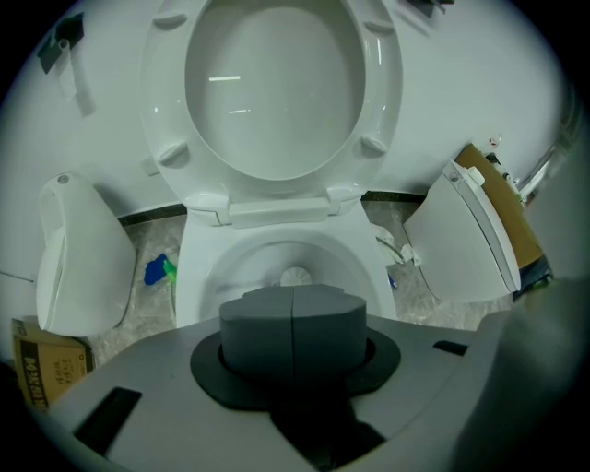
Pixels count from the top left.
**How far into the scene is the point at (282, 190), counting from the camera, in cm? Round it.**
21 centimetres.

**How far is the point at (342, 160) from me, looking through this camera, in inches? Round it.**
Close to 8 inches.

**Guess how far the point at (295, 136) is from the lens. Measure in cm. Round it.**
It's roughly 20 centimetres from the lens.

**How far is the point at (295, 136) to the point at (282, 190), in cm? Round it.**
9 centimetres

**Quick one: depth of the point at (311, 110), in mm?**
About 170 millimetres from the camera.

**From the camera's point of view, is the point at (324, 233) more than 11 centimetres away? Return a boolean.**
True

